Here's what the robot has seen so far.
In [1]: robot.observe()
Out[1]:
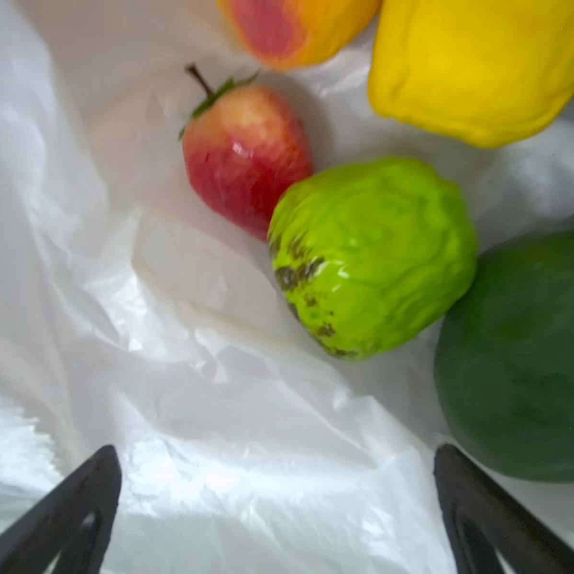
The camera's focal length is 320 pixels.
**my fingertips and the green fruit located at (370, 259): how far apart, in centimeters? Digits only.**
6.4

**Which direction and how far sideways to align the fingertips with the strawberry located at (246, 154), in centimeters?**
left by 1.1

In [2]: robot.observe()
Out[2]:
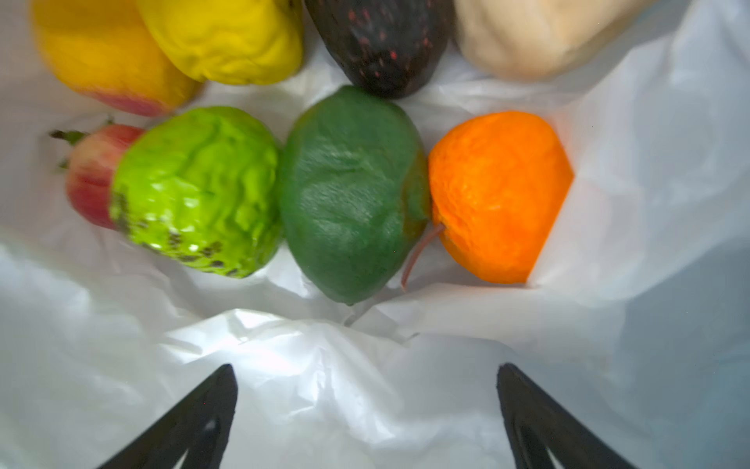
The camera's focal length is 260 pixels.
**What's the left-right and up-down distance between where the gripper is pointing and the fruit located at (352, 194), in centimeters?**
left by 0.3 and up by 5.5

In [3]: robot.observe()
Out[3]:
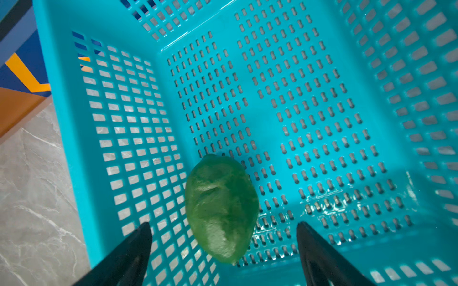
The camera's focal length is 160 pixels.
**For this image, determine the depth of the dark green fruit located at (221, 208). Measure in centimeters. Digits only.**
12.5

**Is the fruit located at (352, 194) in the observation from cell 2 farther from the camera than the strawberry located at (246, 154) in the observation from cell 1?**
no

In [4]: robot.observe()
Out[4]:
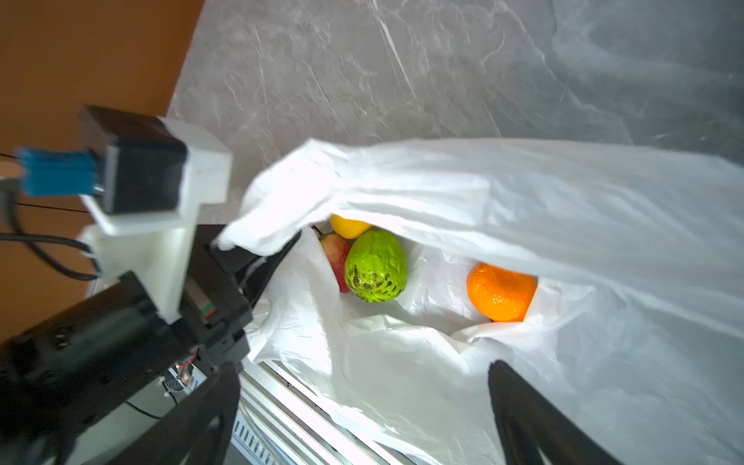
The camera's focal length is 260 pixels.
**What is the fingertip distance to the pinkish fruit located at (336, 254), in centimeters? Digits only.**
21.7

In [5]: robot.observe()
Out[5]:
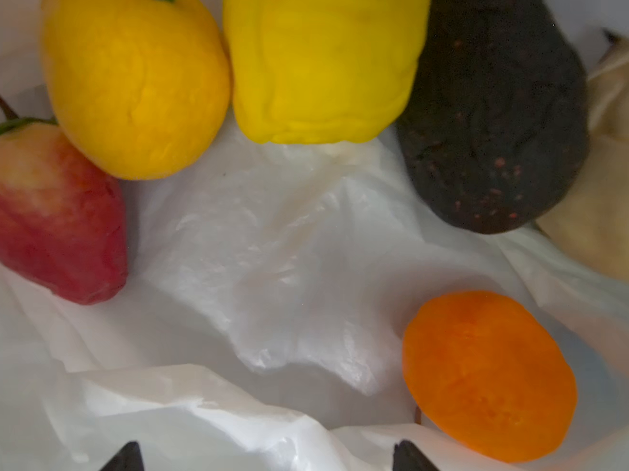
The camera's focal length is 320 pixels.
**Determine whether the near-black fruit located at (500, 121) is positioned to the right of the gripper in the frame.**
yes

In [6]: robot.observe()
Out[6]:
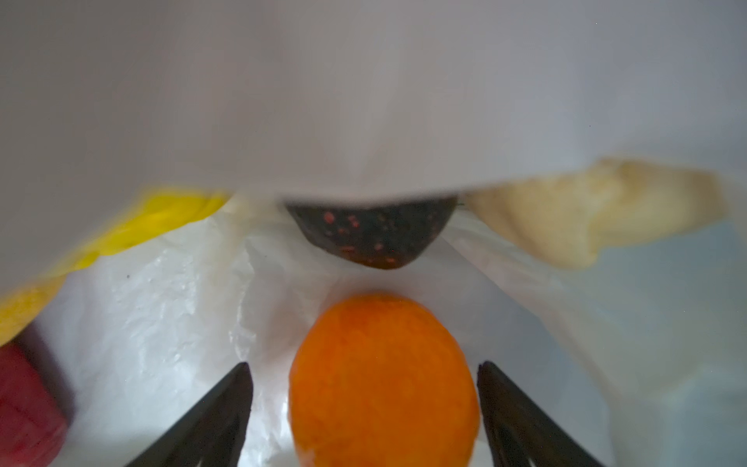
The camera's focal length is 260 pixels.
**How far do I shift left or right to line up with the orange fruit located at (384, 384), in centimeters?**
right by 0.7

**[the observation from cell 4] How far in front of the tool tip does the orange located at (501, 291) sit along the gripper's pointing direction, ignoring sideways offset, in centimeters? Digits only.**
12.7

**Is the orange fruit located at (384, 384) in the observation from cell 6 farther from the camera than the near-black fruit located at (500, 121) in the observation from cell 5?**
no

